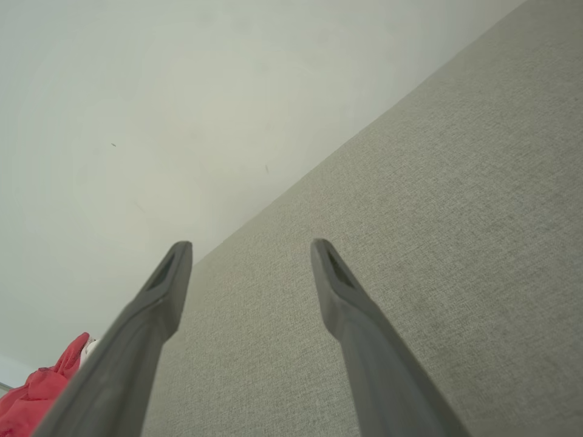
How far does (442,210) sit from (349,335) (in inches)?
7.11

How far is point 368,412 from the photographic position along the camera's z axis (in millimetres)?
62

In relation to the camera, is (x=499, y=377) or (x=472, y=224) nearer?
(x=499, y=377)

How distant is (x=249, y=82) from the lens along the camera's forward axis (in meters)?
0.537

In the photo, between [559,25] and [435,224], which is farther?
[559,25]

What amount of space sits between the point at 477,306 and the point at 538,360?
0.037 meters

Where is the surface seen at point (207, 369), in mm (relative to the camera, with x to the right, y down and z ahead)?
(-82, 149, 273)

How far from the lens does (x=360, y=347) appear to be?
0.070 meters

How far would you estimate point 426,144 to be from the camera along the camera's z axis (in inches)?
11.60

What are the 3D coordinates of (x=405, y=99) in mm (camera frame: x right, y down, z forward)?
(150, -156, 417)

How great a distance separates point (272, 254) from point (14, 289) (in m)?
0.880

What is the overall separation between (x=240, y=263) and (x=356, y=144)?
0.220 meters

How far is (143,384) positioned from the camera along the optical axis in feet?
0.213

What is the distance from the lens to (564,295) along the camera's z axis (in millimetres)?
148

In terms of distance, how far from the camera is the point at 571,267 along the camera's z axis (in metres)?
0.153

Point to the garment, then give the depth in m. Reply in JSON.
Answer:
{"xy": [37, 394], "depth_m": 0.394}

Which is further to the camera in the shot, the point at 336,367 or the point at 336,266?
the point at 336,367

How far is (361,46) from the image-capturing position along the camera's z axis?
1.717ft
